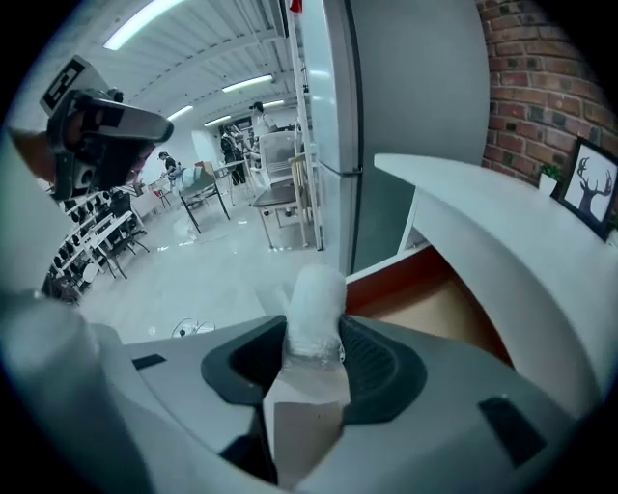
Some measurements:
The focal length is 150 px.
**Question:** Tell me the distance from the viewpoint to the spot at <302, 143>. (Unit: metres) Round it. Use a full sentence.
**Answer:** The depth of the spot at <302, 143> is 1.31 metres.

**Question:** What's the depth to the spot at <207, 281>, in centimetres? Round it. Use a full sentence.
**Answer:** In this image, the depth of the spot at <207, 281> is roughly 108 centimetres.

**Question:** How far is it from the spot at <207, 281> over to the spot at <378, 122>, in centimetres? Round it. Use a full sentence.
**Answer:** The distance from the spot at <207, 281> to the spot at <378, 122> is 146 centimetres.

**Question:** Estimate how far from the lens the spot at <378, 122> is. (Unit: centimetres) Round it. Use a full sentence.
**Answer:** The z-distance from the camera to the spot at <378, 122> is 24 centimetres.

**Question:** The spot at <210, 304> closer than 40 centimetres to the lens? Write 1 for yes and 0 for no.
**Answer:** 0

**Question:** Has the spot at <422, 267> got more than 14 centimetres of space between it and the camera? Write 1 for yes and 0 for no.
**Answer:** 1

